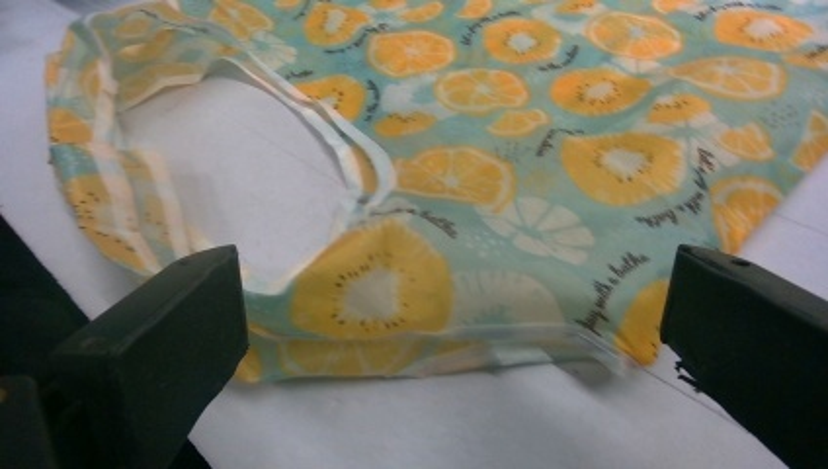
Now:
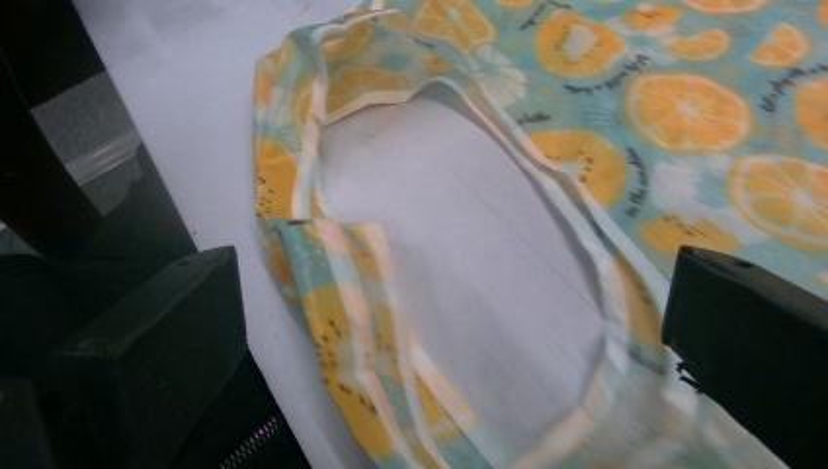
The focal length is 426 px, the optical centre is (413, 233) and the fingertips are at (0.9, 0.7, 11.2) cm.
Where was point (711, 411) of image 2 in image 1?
[413, 219]
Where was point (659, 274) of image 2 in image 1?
[381, 150]
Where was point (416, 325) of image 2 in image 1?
[200, 224]
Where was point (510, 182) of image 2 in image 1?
[282, 119]
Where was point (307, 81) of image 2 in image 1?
[92, 62]
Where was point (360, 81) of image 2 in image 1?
[158, 72]
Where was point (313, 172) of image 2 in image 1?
[111, 136]
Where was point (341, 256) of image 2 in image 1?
[108, 160]
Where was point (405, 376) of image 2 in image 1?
[175, 243]
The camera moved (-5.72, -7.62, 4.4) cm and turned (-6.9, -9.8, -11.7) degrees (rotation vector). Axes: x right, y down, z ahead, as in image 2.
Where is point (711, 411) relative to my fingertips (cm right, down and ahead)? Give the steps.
Same point in image 1: (413, 219)
Lens distortion: small
With the camera's turn undone = (413, 219) rotated by (6.9, 9.8, 11.7) degrees = (495, 175)
Shift in y = 175 − 411 = -236 px
Pixels from centre = 175 − 233 = -58 px
Depth = (focal length × move down − pixels from centre × move ahead) / shift = (426 × (-7.62) − (-58) × 4.4) / (-236) = (-3246.12 − (-255.2)) / (-236) = -2990.92 / (-236) = 12.7 cm
Right of the camera = (x − centre x) × depth / focal length = (711 − 413) × 12.7 / 426 = 8.9 cm
Down from the camera = (y − centre y) × depth / focal length = (411 − 233) × 12.7 / 426 = 5.3 cm
Offset = (right, down, depth) − fingertips = (8.9, 5.3, 12.7) − (0.9, 0.7, 11.2) = (8.0, 4.6, 1.5) cm
If I closed now, would that point be between the fingertips? no
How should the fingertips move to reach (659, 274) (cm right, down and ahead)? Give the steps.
Same point in image 1: (381, 150)
Lens distortion: small
With the camera's turn undone = (381, 150) rotated by (6.9, 9.8, 11.7) degrees = (477, 97)
Shift in x = 477 − 659 = -182 px
Pixels from centre = 477 − 413 = 64 px
Depth = (focal length × move right − pixels from centre × move ahead) / shift = (426 × (-5.72) − 64 × 4.4) / (-182) = (-2436.72 − 281.6) / (-182) = -2718.32 / (-182) = 14.9 cm
Right of the camera = (x − centre x) × depth / focal length = (659 − 413) × 14.9 / 426 = 8.6 cm
Down from the camera = (y − centre y) × depth / focal length = (274 − 233) × 14.9 / 426 = 1.4 cm
Offset = (right, down, depth) − fingertips = (8.6, 1.4, 14.9) − (0.9, 0.7, 11.2) = (7.7, 0.7, 3.7) cm
If I closed now, would that point be between the fingertips? no
